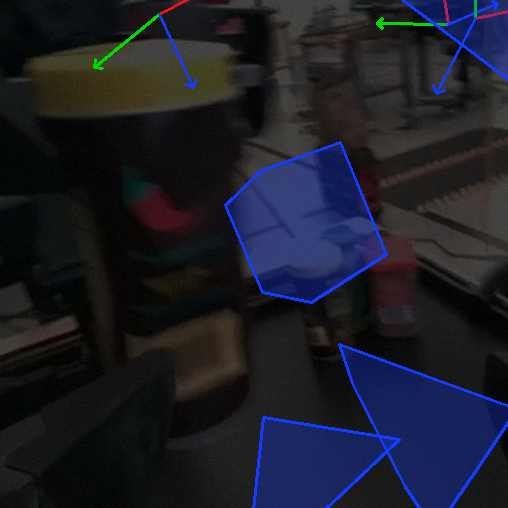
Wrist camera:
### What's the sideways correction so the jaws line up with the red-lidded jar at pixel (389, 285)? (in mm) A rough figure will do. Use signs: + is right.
89

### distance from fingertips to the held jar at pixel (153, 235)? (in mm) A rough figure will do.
59

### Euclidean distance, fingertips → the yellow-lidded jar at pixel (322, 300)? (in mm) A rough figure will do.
379

